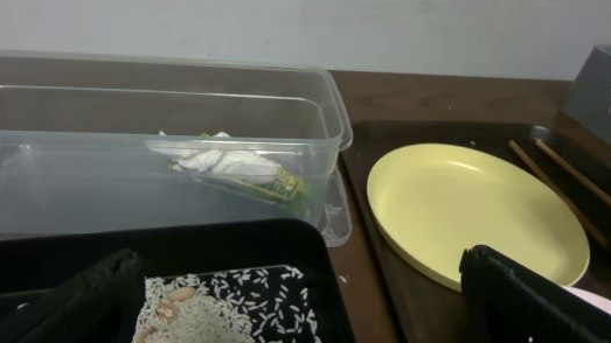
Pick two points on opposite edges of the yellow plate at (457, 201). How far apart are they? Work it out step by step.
Physical size ~ 17.4 cm
Edges: (376, 219), (570, 211)
Apparent size = sqrt((570 - 376)**2 + (219 - 211)**2) = 194 px
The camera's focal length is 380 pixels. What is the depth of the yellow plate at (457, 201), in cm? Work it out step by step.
Distance = focal length * physical size / apparent size = 380 * 17.4 / 194 = 34.1 cm
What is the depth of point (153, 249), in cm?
25.5
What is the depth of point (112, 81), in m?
0.347
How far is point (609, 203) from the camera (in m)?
0.377
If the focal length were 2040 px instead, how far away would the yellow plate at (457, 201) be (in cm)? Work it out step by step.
Distance = focal length * physical size / apparent size = 2040 * 17.4 / 194 = 183.0 cm
